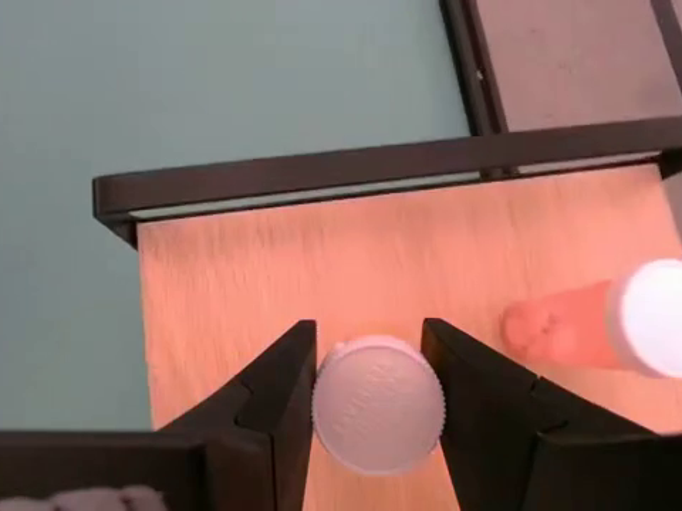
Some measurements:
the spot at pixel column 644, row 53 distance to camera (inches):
49.1
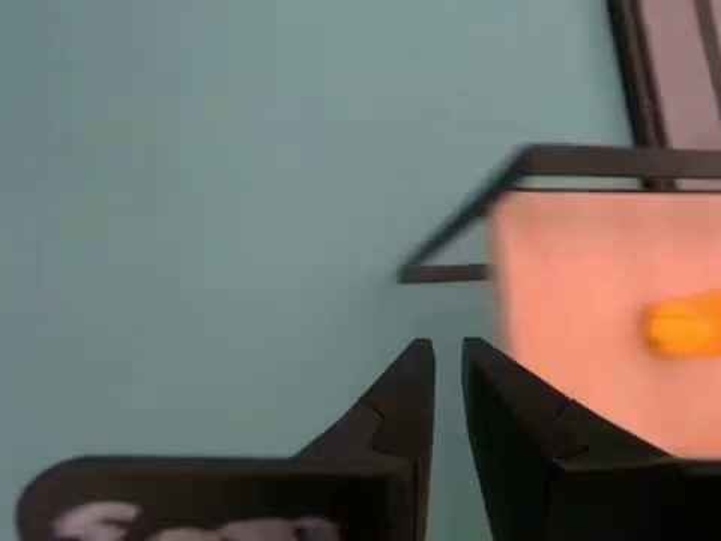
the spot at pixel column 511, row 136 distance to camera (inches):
14.0
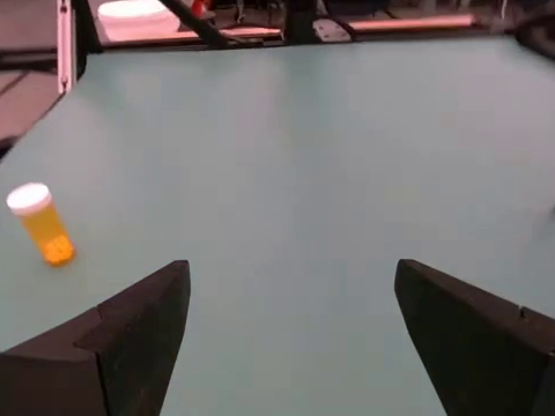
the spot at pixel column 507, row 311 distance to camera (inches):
2.9
